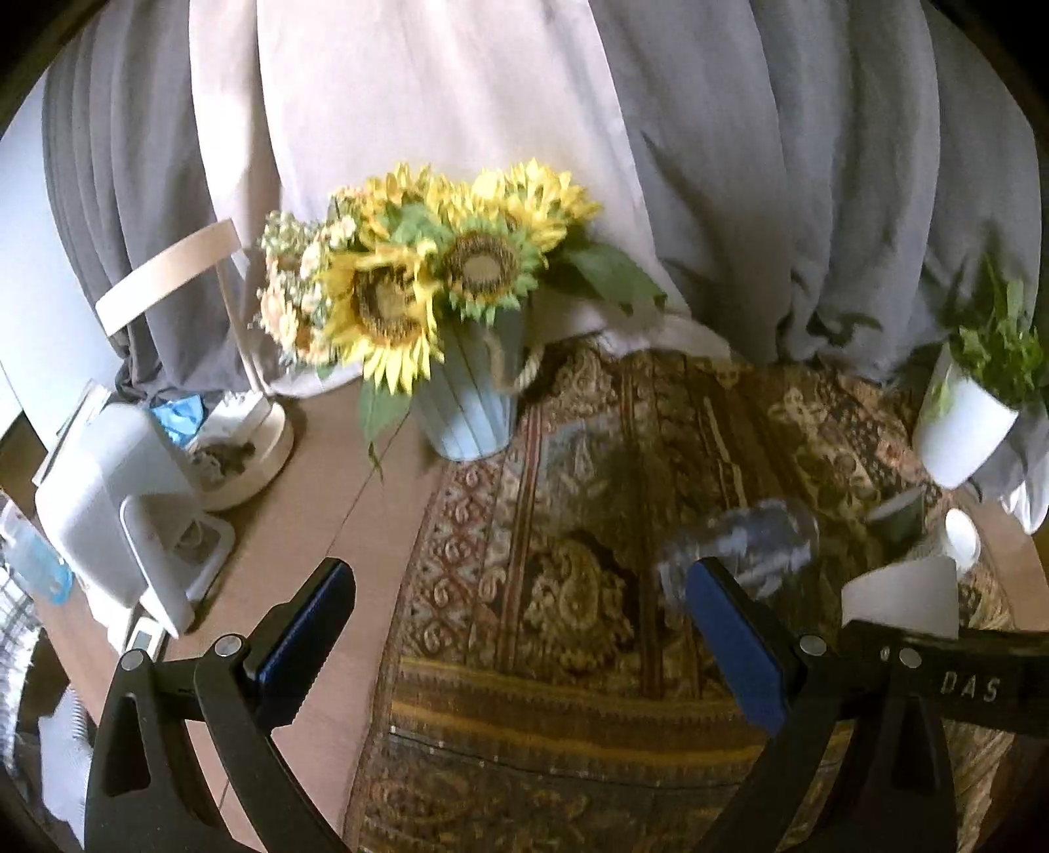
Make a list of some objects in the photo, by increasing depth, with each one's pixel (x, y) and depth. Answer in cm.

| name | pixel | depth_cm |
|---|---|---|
| yellow sunflower | [488, 266] | 22.5 |
| clear plastic container | [765, 542] | 22.8 |
| yellow sunflower | [455, 204] | 22.9 |
| patterned brown tablecloth | [538, 690] | 23.6 |
| yellow sunflower | [382, 318] | 23.7 |
| yellow sunflower | [545, 201] | 26.6 |
| white plant pot | [460, 410] | 35.2 |

